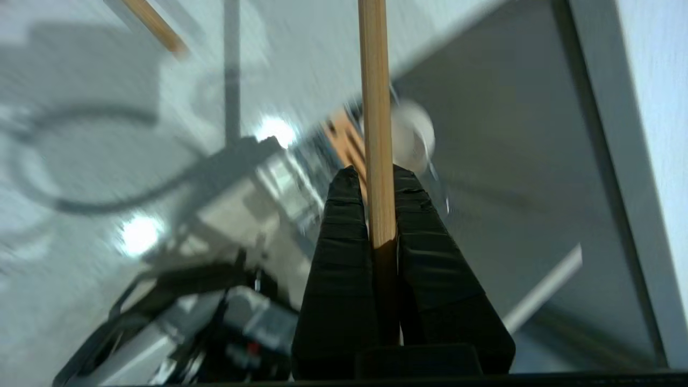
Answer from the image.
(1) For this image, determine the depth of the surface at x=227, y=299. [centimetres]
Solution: 83.0 centimetres.
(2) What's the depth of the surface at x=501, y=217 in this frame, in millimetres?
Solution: 645 millimetres.
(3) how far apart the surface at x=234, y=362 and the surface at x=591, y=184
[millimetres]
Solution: 850 millimetres.
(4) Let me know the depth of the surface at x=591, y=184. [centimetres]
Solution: 44.7 centimetres.
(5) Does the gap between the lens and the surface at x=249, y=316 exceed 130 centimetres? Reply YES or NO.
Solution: NO.
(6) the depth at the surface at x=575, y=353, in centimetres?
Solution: 72.9 centimetres.
